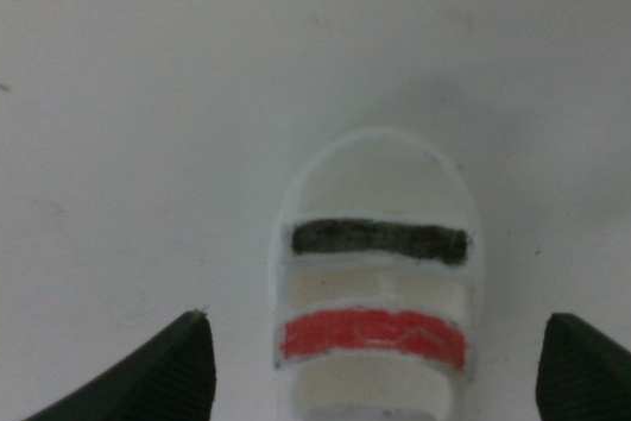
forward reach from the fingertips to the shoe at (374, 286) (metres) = 0.014
